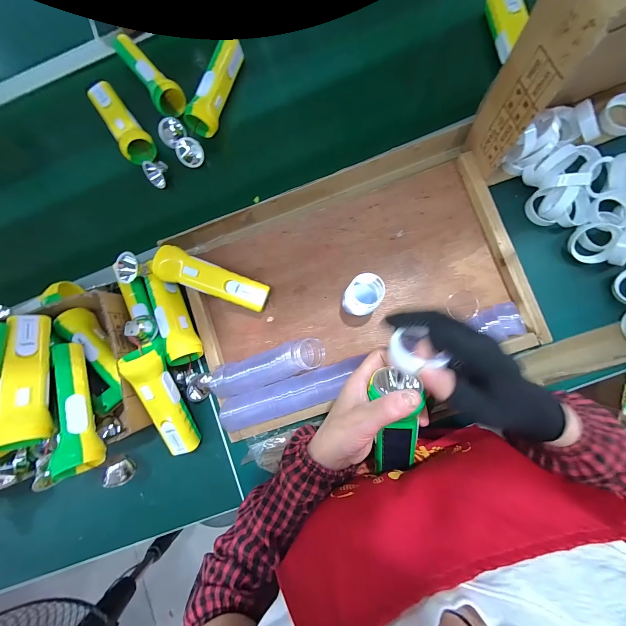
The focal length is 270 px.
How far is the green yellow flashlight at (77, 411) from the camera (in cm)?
35.1
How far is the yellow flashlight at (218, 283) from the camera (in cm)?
40.6
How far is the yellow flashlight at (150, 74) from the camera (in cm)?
47.6
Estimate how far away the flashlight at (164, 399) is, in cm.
39.5
